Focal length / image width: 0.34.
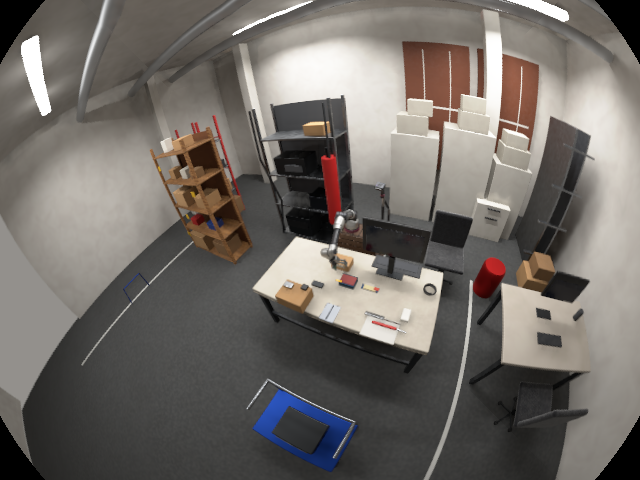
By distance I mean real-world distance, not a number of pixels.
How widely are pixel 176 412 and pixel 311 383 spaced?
1797 millimetres

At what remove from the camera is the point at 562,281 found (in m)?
1.019

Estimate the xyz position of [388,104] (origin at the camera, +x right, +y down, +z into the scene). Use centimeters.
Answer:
(138.7, -274.4, 372.6)

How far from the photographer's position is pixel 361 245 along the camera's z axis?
2.509 meters

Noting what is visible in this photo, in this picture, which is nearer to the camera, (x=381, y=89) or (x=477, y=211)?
(x=477, y=211)

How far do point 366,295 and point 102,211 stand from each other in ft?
18.708

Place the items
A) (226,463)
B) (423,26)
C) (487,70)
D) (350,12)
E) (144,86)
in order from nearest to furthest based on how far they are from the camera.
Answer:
(226,463), (487,70), (423,26), (350,12), (144,86)

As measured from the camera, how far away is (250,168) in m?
6.778

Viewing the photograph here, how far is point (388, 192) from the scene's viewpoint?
15.758 ft

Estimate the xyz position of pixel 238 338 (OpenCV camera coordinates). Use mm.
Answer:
(-1062, 1284, 2538)

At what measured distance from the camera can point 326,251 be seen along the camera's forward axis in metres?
1.873

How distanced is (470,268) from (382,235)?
6.864 feet

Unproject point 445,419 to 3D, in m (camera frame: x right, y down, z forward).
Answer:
(1.266, 1.811, 1.434)

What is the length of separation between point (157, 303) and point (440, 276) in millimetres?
4357

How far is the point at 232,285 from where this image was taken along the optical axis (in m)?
3.268

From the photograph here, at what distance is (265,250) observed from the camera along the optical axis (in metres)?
3.818

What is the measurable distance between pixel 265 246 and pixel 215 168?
1.635 m

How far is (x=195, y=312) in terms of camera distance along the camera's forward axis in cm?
290.8

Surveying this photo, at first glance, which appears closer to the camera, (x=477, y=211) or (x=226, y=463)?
(x=226, y=463)

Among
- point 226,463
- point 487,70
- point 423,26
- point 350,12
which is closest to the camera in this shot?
point 226,463

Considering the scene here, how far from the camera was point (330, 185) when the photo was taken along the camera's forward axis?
278.2 centimetres

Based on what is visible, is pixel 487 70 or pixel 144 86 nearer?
pixel 487 70

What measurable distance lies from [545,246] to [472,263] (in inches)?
55.98
